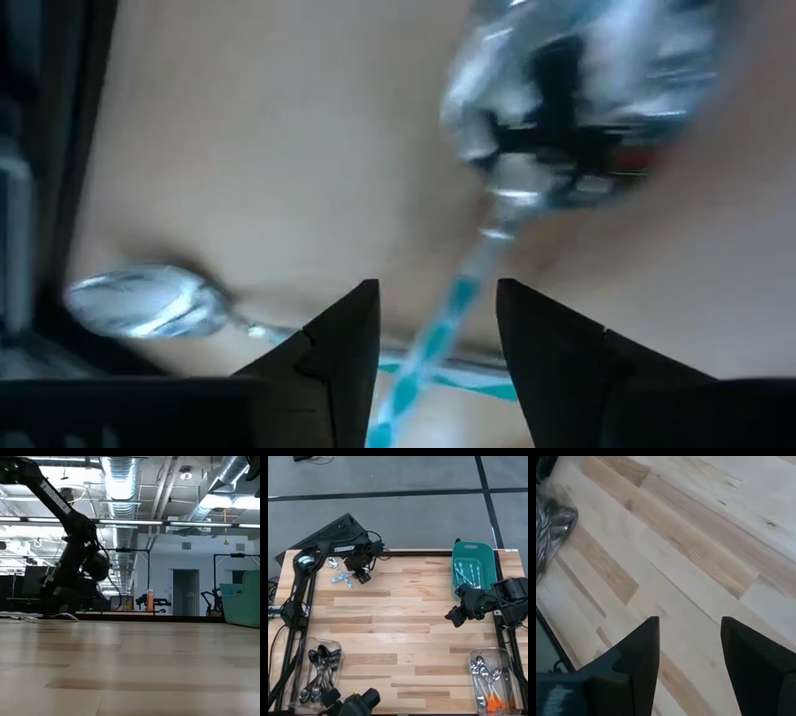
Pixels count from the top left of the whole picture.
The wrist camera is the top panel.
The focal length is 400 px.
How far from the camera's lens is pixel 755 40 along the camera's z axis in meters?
0.07

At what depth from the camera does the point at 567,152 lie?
8.7cm

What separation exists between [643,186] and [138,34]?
5.16 inches

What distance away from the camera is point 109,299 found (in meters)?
0.15

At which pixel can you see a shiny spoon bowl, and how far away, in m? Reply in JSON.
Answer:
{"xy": [140, 302], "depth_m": 0.150}

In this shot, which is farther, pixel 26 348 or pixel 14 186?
pixel 26 348

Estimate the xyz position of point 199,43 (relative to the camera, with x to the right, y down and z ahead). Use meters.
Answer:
(-0.051, -0.047, 0.101)

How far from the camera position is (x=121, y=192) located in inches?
5.75

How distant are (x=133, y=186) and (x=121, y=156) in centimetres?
1.2

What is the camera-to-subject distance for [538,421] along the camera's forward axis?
8.1cm

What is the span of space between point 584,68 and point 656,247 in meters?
0.05

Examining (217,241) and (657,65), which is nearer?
(657,65)

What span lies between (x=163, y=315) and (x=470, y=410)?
127 millimetres

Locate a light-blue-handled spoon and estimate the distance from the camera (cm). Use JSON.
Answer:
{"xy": [451, 326], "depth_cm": 12.3}

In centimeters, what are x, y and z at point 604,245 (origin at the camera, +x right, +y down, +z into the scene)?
(5.2, 0.4, 10.3)

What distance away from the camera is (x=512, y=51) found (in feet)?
0.26

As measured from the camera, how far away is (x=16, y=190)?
0.13 metres

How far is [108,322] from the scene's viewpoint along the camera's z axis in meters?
0.15
